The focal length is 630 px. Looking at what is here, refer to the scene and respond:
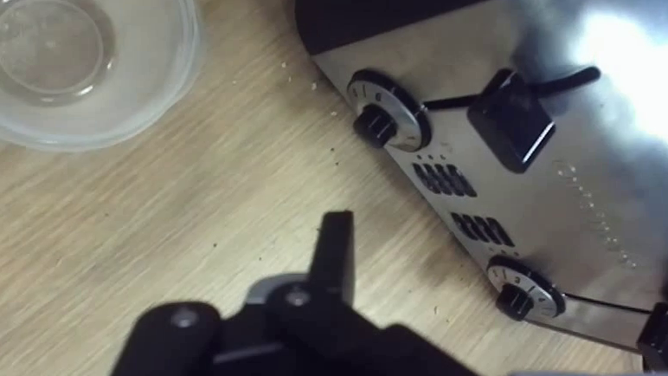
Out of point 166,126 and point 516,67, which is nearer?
point 516,67

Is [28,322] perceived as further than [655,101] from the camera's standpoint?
Yes

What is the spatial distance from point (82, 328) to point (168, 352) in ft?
0.722

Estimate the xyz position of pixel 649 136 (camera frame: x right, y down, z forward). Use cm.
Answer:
(11.5, -1.9, 21.9)

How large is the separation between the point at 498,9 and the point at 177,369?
15.9 cm

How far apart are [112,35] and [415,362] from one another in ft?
0.823

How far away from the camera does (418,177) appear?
352 mm

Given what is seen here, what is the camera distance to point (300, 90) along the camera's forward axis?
344mm

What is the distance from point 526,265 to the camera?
0.341 metres

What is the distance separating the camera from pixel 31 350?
29.4cm

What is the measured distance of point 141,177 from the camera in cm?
31.0

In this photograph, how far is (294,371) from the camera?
4.60 inches

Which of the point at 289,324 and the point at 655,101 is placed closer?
the point at 289,324

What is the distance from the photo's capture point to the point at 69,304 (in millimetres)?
300

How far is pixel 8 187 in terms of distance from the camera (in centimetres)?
28.6

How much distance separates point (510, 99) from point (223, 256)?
0.173 m

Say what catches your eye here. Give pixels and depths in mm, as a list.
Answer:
- boxy silver-and-black metal toaster [613,103]: 213 mm

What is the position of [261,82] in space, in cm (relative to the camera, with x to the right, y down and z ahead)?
(-3.7, -5.5, 33.4)
